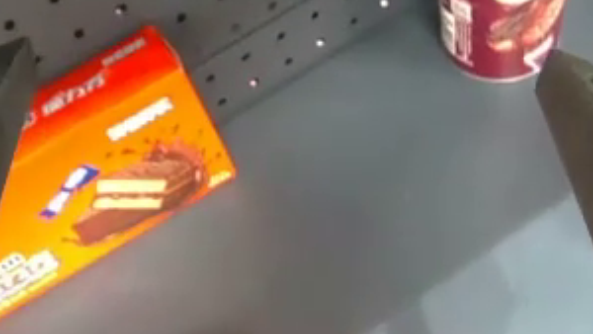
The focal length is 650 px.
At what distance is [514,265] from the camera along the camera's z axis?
1.090 feet

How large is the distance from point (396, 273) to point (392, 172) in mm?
60

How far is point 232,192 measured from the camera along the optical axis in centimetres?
38.4

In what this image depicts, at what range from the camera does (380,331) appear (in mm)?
326

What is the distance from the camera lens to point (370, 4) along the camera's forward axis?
0.410 metres

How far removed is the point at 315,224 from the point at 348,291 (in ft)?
0.140

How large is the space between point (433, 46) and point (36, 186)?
0.828 feet

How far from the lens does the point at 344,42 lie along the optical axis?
1.380ft

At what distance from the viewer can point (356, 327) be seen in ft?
1.081

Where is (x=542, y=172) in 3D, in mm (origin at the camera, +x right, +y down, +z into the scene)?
(128, 2, 355)

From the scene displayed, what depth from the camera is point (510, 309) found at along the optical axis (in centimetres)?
32.2

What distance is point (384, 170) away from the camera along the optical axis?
0.375 m

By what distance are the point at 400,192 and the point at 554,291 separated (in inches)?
3.49

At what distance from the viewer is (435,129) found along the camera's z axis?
38.2 centimetres

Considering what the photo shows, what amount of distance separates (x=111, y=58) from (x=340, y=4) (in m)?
0.149

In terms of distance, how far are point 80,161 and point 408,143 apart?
18.3 cm

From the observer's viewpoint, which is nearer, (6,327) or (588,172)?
(588,172)

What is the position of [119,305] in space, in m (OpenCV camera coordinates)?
(-0.098, 0.076, 0.359)

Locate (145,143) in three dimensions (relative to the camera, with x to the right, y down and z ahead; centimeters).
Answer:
(-7.7, -1.3, 32.8)

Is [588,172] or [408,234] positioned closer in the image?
[588,172]

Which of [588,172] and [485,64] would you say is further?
[485,64]
